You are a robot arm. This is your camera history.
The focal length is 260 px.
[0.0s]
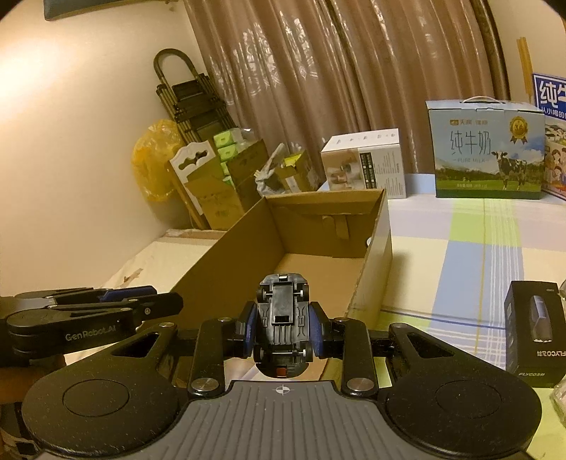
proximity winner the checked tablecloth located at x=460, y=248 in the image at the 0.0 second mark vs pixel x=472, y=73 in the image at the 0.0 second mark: The checked tablecloth located at x=460, y=248 in the image at the 0.0 second mark.
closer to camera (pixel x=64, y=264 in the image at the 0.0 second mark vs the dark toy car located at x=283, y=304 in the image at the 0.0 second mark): The dark toy car located at x=283, y=304 in the image at the 0.0 second mark.
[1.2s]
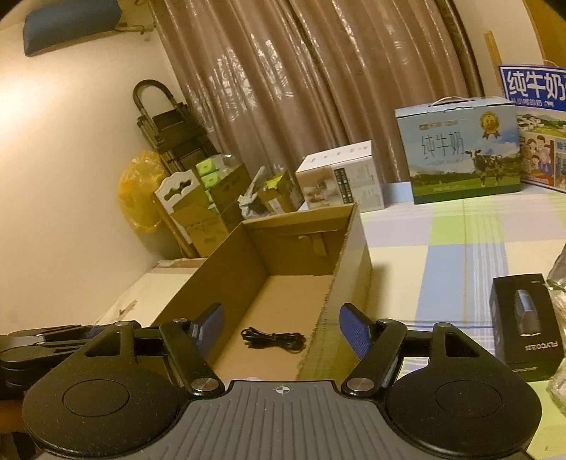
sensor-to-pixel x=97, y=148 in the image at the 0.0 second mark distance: 1.191 m.
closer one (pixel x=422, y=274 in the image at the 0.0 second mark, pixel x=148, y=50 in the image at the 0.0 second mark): Pixel x=422, y=274 in the image at the 0.0 second mark.
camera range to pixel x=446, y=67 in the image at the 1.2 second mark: 0.899 m.
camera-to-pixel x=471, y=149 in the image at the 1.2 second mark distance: 0.408 m.
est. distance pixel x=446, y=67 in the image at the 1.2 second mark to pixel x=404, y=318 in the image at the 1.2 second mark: 1.307 m.
